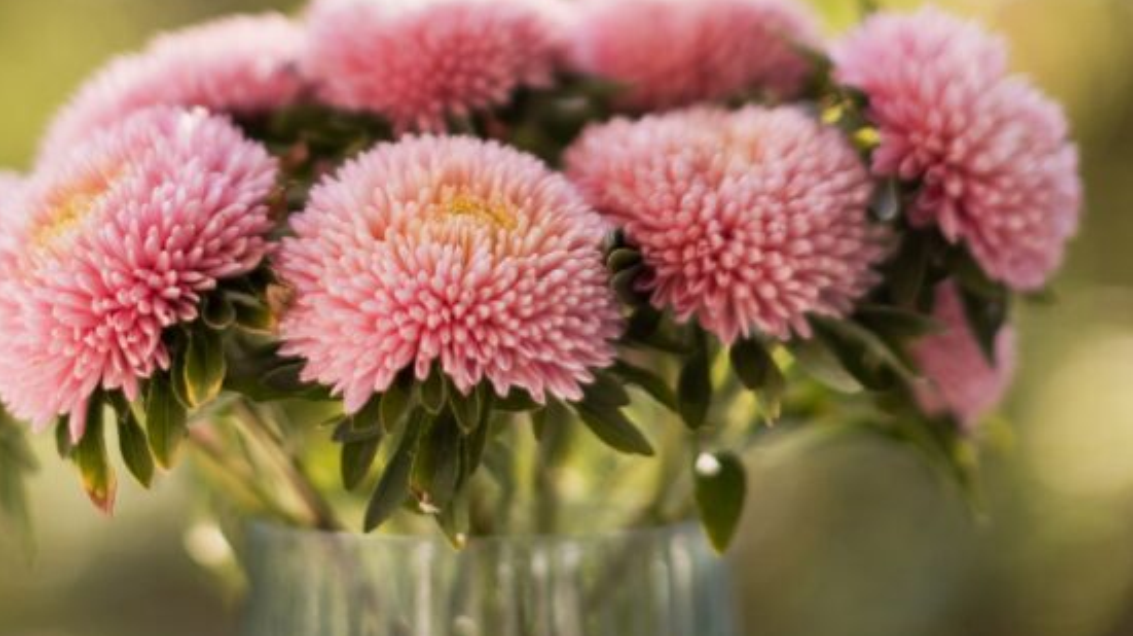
Q1. For my lab report, what is the width of the pink chrysanthemum bloom at [447, 274]?
A1. 6.4 cm.

Q2. How far from the camera would you say the vase rim is?
A2. 60.1 cm.

Q3. I need the length of the vase rim.
A3. 9.9 cm.

